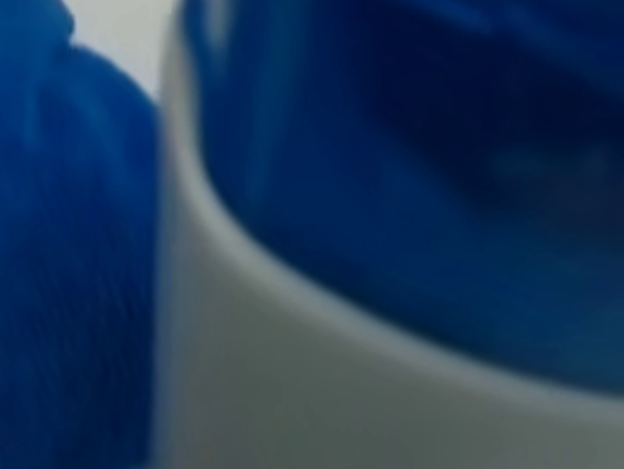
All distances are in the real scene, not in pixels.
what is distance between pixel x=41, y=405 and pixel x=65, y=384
Around 0.4 centimetres.
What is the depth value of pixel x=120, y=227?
Around 17.4 centimetres.
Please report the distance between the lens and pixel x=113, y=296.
Around 17.4 centimetres.
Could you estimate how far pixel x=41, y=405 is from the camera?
Around 17.4 centimetres.
